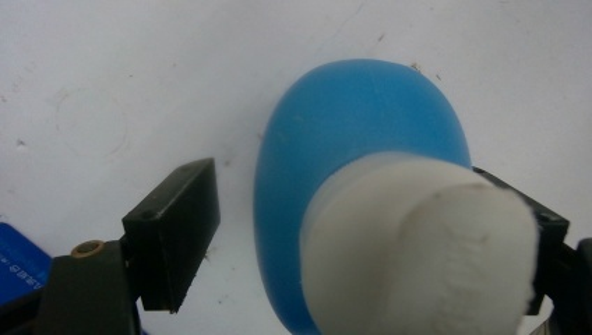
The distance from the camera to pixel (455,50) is 219 mm.
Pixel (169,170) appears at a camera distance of 225 mm.
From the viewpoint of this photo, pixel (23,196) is 224 mm away.
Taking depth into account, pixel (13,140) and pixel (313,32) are 229 mm apart.
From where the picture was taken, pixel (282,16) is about 210 mm away.
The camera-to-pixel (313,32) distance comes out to 213 mm.
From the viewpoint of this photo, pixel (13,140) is 217 mm away.
